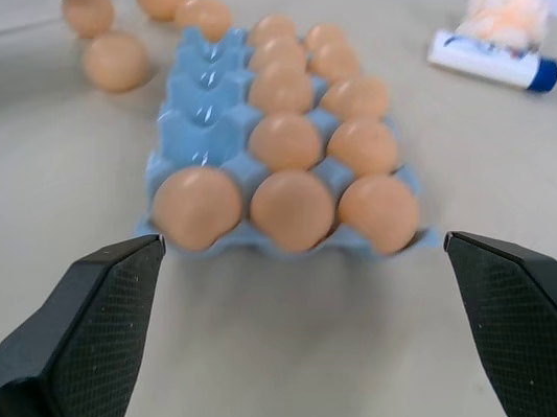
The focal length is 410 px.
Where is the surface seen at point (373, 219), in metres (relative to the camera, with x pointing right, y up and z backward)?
(0.046, -0.005, -0.199)

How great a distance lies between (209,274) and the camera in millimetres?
207

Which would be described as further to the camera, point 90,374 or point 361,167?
point 361,167

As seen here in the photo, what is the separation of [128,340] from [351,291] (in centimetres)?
14.5

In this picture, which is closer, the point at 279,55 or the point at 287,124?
the point at 287,124

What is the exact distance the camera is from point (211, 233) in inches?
7.37

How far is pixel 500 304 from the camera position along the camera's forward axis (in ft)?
0.260

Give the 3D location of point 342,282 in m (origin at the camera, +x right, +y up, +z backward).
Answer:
(0.033, -0.038, -0.211)

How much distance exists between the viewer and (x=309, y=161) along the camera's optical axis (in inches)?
8.89

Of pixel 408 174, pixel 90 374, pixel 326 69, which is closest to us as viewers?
pixel 90 374

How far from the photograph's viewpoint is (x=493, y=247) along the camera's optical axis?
8.4cm

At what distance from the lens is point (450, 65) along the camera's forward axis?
42.5 centimetres

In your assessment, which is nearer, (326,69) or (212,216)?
(212,216)

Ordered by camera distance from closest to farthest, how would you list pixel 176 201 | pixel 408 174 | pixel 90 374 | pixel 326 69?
1. pixel 90 374
2. pixel 176 201
3. pixel 408 174
4. pixel 326 69

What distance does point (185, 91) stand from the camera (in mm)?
263

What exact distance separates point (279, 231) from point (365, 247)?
0.154ft

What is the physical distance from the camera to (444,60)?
16.72 inches

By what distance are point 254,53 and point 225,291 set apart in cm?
19.5

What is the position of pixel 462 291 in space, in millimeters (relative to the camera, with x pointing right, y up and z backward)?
(44, -20, -97)

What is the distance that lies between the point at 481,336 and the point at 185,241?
0.131 m

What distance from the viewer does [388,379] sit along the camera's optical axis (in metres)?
0.168

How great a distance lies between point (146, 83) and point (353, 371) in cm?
27.5

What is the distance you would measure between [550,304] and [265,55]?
0.272 meters
